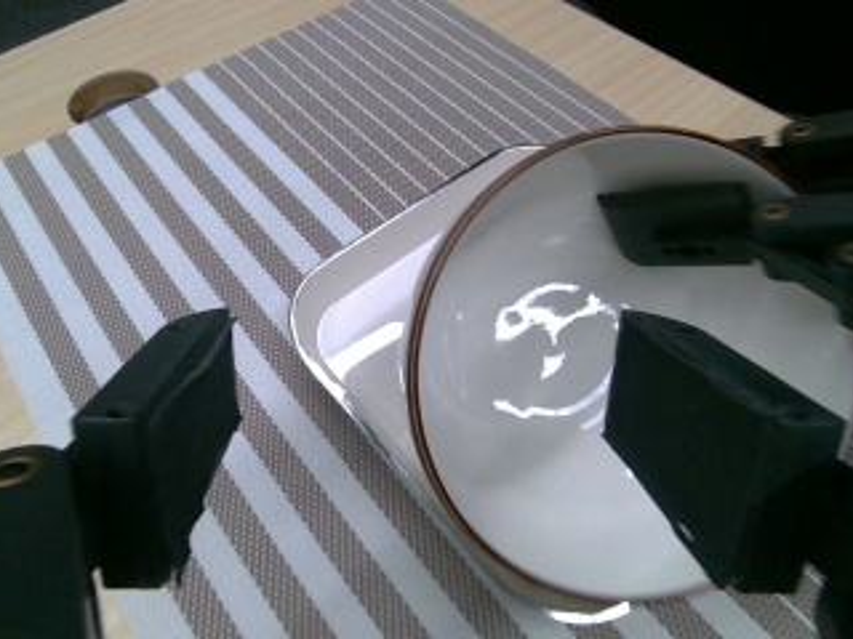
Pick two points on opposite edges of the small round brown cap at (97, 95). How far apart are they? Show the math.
Physical size ≈ 4.5 cm
Endpoints: (68, 108), (144, 75)
Size in pixels = √((144 − 68)² + (108 − 75)²) = 83 px
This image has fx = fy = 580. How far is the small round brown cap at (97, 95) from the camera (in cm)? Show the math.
Depth = focal length × physical size ÷ size in pixels = 580 × 4.5 ÷ 83 = 31.4 cm
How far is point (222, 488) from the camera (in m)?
0.199
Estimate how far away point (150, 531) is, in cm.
7.1
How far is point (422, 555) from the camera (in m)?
0.186
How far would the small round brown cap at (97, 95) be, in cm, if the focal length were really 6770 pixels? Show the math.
Depth = focal length × physical size ÷ size in pixels = 6770 × 4.5 ÷ 83 = 367.0 cm
